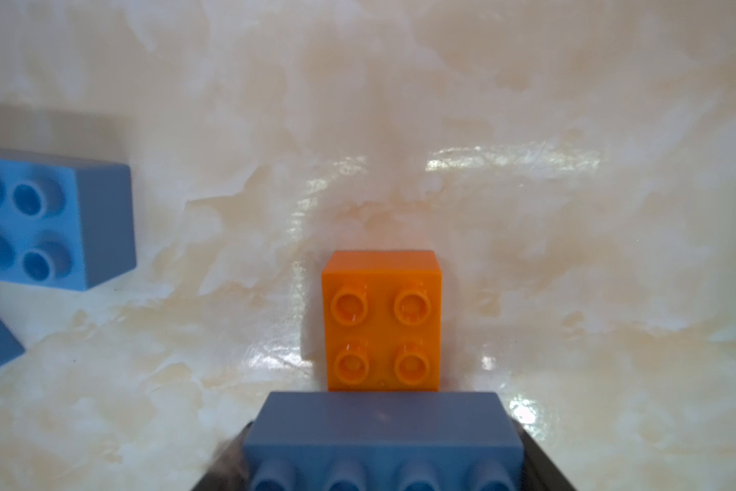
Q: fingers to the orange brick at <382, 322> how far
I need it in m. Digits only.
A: 0.033
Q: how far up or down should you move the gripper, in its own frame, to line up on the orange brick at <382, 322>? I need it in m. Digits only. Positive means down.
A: -0.031
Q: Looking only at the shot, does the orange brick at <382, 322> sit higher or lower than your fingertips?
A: higher
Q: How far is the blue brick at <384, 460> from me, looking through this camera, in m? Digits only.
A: 0.076
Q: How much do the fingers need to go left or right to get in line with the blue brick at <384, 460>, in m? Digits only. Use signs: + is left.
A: -0.002
